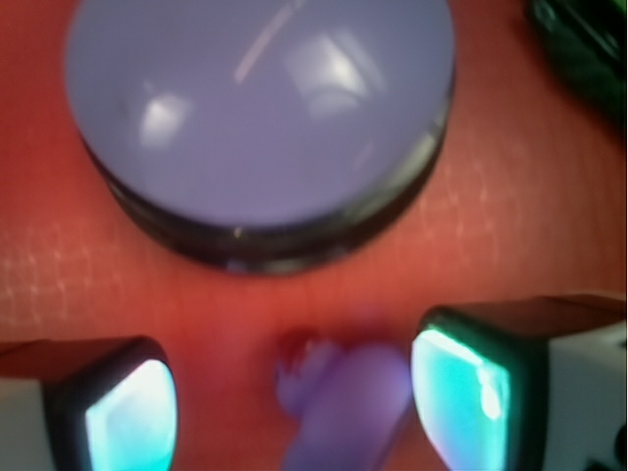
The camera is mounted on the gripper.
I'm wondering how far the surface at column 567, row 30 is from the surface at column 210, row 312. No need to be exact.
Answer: ~12 cm.
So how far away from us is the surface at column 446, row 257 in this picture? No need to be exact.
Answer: ~8 cm.
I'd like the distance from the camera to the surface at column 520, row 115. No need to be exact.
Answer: ~9 cm.
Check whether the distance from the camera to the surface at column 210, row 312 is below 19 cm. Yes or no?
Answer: Yes.
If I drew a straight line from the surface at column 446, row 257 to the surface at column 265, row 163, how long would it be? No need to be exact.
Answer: ~5 cm.
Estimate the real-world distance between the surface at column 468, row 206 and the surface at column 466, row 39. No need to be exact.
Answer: ~5 cm.
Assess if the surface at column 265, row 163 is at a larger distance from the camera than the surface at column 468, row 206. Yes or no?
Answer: No.
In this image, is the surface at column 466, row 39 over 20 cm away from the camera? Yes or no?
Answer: No.
